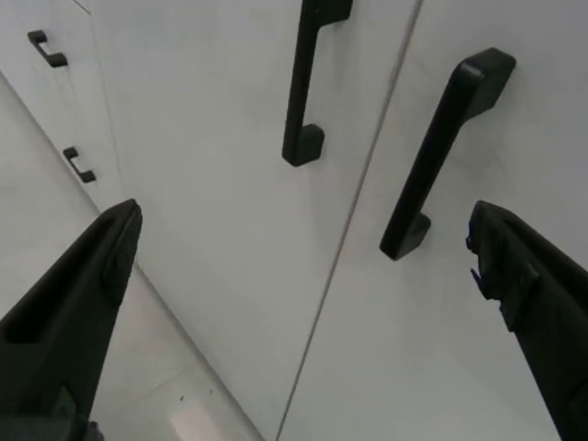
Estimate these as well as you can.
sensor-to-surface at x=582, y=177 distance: 147 mm
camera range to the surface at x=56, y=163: 1042 mm
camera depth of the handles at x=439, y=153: 156 mm
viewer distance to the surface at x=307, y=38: 195 mm
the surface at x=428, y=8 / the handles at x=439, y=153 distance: 57 mm
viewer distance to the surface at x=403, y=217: 181 mm
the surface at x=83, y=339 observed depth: 82 mm
